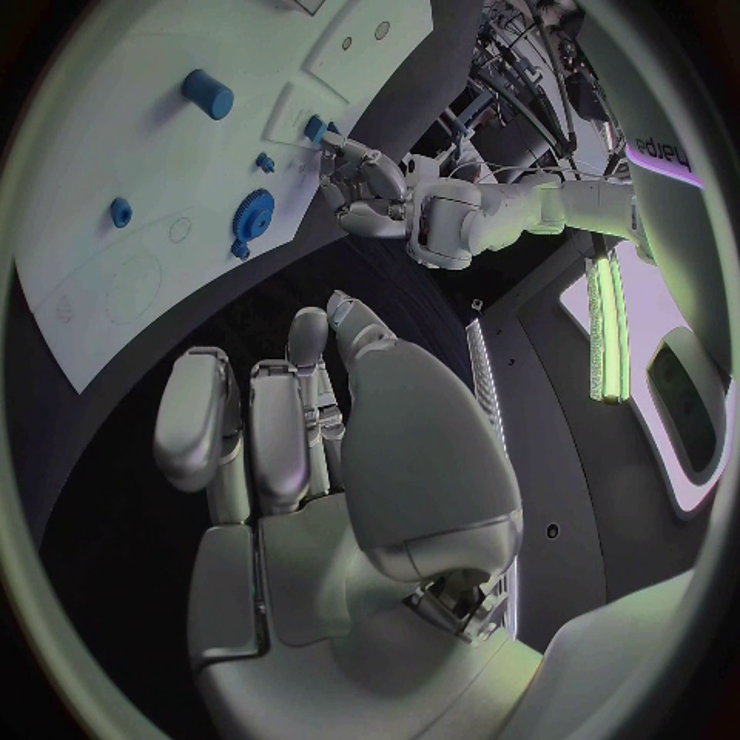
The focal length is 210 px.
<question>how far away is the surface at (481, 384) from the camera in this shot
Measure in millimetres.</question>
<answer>~2013 mm.</answer>
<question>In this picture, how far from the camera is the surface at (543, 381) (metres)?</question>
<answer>~1.443 m.</answer>
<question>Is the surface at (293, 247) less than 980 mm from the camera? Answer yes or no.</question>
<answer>Yes.</answer>
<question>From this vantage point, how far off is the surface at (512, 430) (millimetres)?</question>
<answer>~1484 mm.</answer>
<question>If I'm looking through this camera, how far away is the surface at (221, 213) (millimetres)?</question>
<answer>~167 mm.</answer>
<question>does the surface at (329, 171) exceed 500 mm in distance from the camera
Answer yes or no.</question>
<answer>No.</answer>
